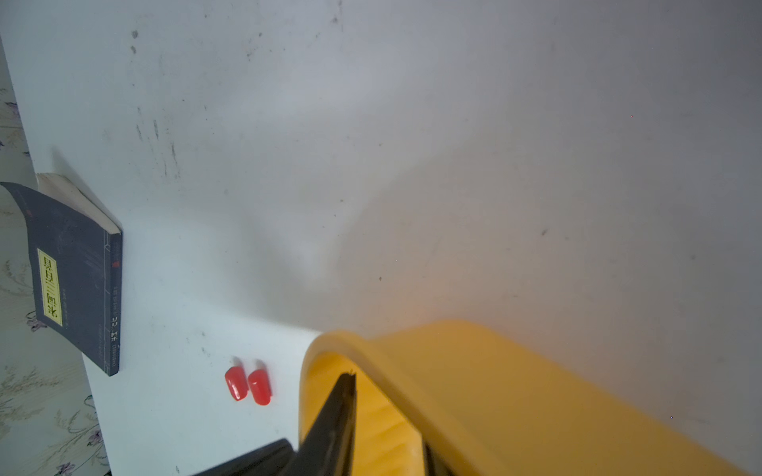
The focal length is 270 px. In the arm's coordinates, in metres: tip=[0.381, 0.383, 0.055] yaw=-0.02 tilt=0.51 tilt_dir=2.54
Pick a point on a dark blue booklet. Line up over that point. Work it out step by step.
Dark blue booklet: pixel (75, 237)
Spot straight below the gripper: (418, 331)
Offset right in the picture ≈ -0.339 m
Offset up in the picture ≈ 0.016 m
Picture right, in the arm's axes = (cos(yaw), sin(yaw)) = (cos(-0.02), sin(-0.02)) = (1.000, -0.020)
Picture up, in the arm's axes = (-sin(yaw), cos(yaw)) = (0.020, 1.000)
Move = offset right × picture right + offset up × picture up = -0.339 × (1.000, -0.020) + 0.016 × (0.020, 1.000) = (-0.339, 0.023) m
New position = tip + move = (0.381, 0.383) + (-0.339, 0.023) = (0.042, 0.406) m
Length of the move = √((-0.339)² + 0.023²) = 0.340 m
Lined up already (within 0.02 m)? 0.340 ≥ 0.02, so no
